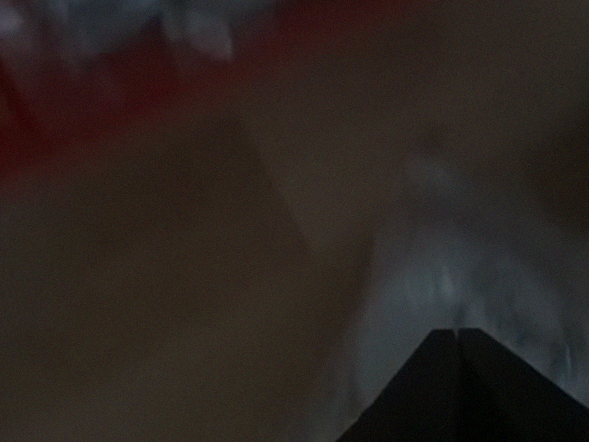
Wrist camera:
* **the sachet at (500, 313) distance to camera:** 194 mm
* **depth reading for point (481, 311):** 192 mm
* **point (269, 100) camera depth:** 176 mm
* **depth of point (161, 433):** 170 mm
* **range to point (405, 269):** 186 mm
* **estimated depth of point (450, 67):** 189 mm
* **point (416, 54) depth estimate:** 186 mm
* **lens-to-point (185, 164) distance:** 171 mm
